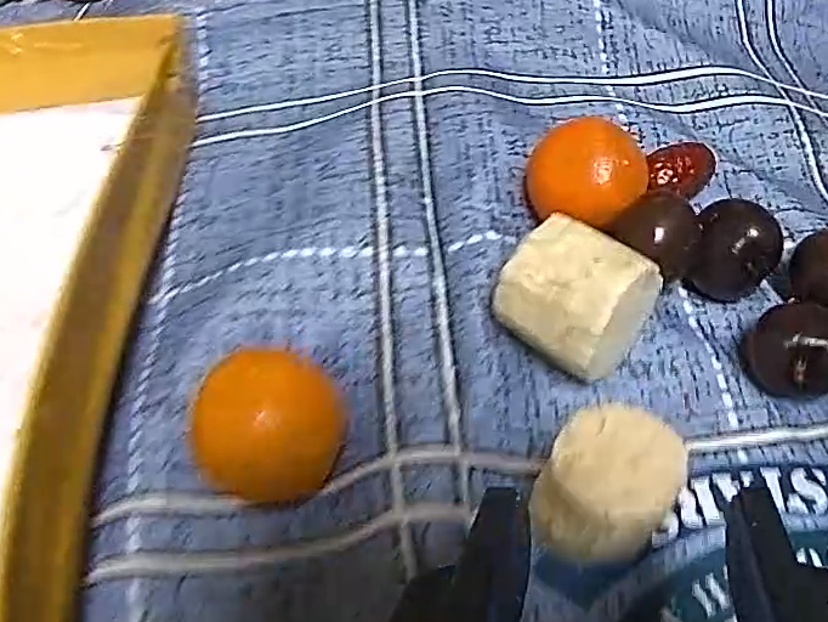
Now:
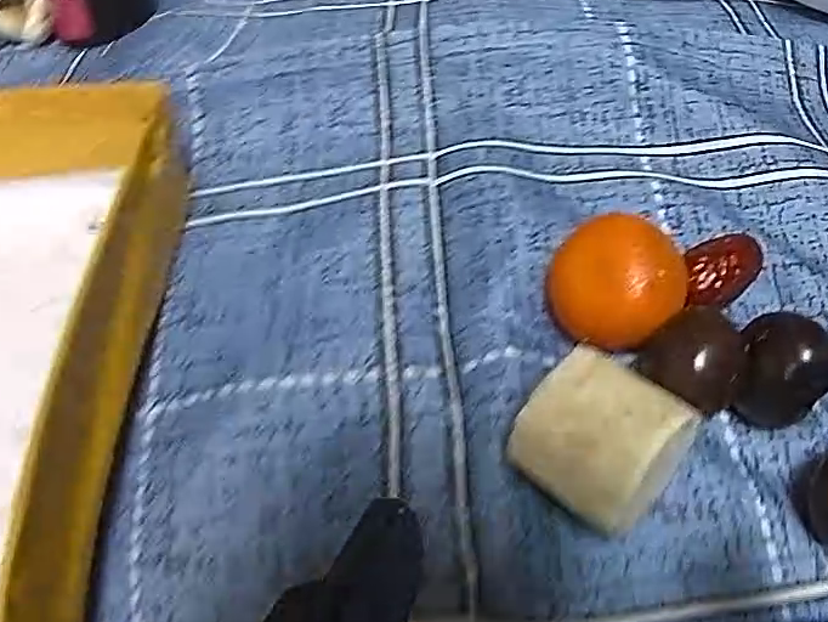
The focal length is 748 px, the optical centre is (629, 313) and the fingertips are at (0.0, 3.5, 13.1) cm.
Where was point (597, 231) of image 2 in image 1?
[568, 132]
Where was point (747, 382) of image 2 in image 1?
[701, 253]
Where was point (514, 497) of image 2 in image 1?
[494, 351]
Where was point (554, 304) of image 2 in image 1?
[530, 194]
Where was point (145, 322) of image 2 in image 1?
[157, 225]
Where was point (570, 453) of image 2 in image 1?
[546, 295]
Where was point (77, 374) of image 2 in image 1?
[94, 268]
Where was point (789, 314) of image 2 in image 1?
[739, 201]
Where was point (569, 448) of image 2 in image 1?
[546, 290]
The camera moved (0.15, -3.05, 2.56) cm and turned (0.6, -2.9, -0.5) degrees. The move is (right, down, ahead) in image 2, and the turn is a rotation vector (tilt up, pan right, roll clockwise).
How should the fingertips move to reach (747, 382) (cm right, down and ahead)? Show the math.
Same point in image 1: (701, 253)
Lens distortion: small
With the camera's turn undone = (701, 253) rotated by (-0.6, 2.9, 0.5) degrees = (740, 261)
Disparity in y = 261 - 382 = -121 px
Pixels from centre = 261 - 313 = -52 px
Depth = (focal length * move down - pixels from centre * move ahead) / disparity = (748 * (-3.05) - (-52) * 2.56) / (-121) = (-2281.4 - (-133.12)) / (-121) = -2148.28 / (-121) = 17.8 cm
Right of the camera = (x - centre x) * depth / focal length = (747 - 629) * 17.8 / 748 = 2.8 cm
Down from the camera = (y - centre y) * depth / focal length = (382 - 313) * 17.8 / 748 = 1.6 cm
Offset = (right, down, depth) - fingertips = (2.8, 1.6, 17.8) - (0.0, 3.5, 13.1) = (2.8, -1.9, 4.7) cm
Between the fingers? no
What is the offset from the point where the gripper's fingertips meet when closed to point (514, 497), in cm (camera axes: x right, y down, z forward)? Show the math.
Same point in image 1: (494, 351)
Lens distortion: small
With the camera's turn undone = (494, 351) rotated by (-0.6, 2.9, 0.5) degrees = (532, 358)
Disparity in y = 358 - 497 = -139 px
Pixels from centre = 358 - 313 = 45 px
Depth = (focal length * move down - pixels from centre * move ahead) / disparity = (748 * (-3.05) - 45 * 2.56) / (-139) = (-2281.4 - 115.2) / (-139) = -2396.6 / (-139) = 17.2 cm
Right of the camera ≈ -2.8 cm
Down from the camera ≈ 4.4 cm
Offset = (right, down, depth) - fingertips = (-2.8, 4.4, 17.2) - (0.0, 3.5, 13.1) = (-2.8, 0.9, 4.1) cm
Between the fingers? no
